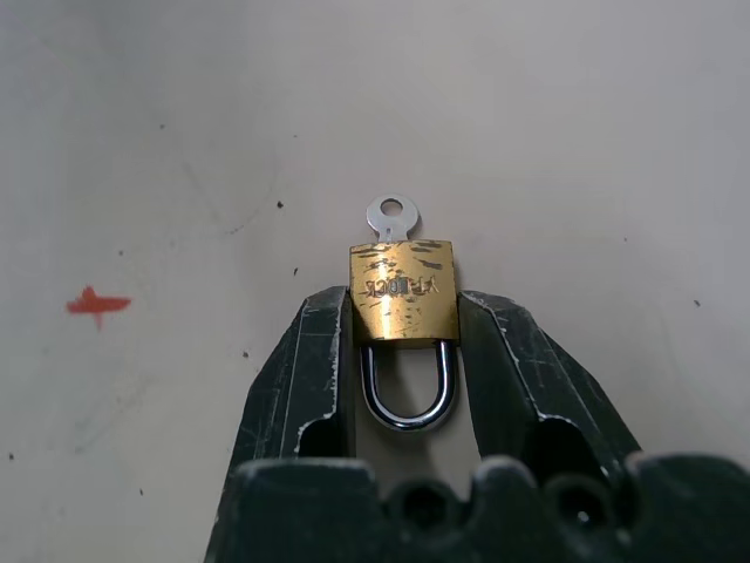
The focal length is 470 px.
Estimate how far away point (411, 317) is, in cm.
10.1
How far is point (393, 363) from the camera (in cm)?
11.1
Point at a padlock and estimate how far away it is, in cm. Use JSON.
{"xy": [402, 278], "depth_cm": 10.3}
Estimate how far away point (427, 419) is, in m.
0.098
